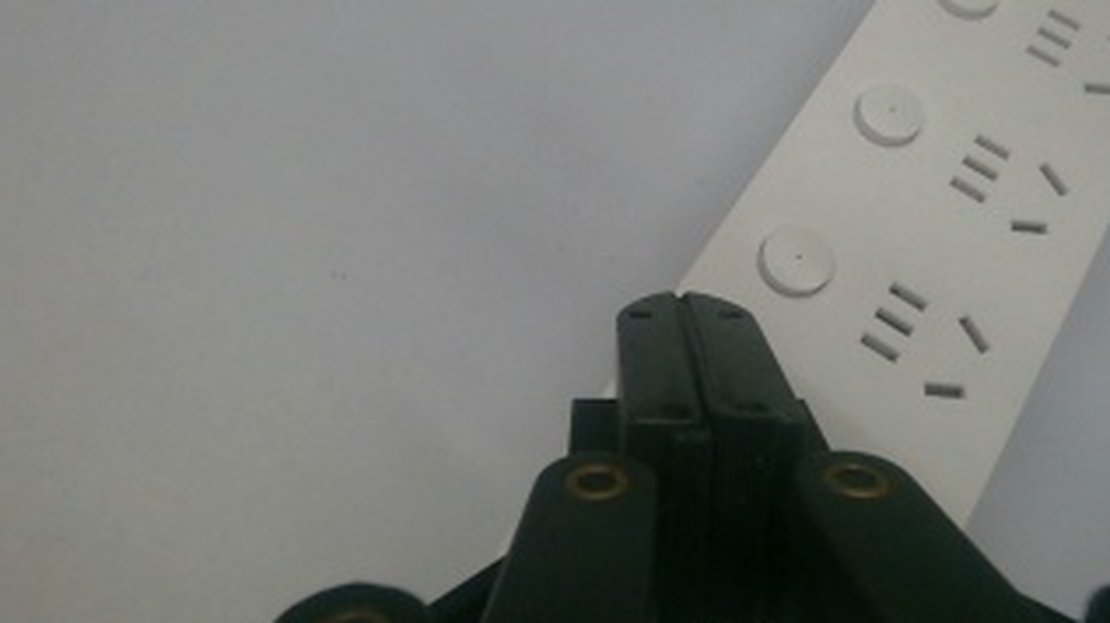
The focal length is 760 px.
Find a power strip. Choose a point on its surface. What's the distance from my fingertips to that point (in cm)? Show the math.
Where the fingertips would meet: pixel (654, 351), depth: about 11.2 cm
Power strip: pixel (908, 239), depth: about 15.2 cm
Ahead = object depth - fingertip depth = 15.2 - 11.2 = 4.0 cm
Right of the fingertips: about 5.4 cm
Down from the fingertips: about -2.0 cm
Straight-line distance = sqrt(ahead^2 + right^2 + down^2) = sqrt(4.0^2 + 5.4^2 + (-2.0)^2) = 7.0 cm
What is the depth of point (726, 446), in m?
0.077
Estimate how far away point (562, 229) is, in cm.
18.5
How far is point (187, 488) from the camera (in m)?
0.159
